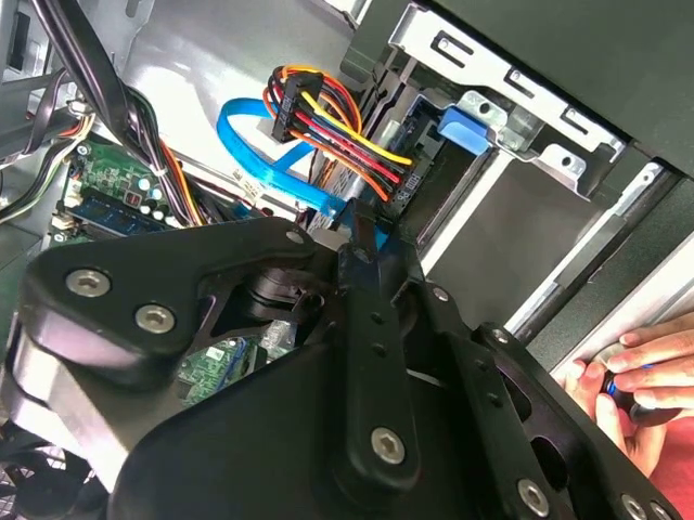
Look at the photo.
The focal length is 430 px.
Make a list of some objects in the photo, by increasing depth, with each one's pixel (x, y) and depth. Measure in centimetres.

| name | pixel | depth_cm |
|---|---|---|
| black power connector | [296, 83] | 14.3 |
| black cable bundle | [126, 112] | 19.1 |
| black cable bundle | [47, 106] | 20.3 |
| black cable bundle | [52, 153] | 27.5 |
| green circuit board | [107, 169] | 28.8 |
| black computer fan | [37, 485] | 30.7 |
| green circuit board | [58, 237] | 31.0 |
| green circuit board | [203, 374] | 38.0 |

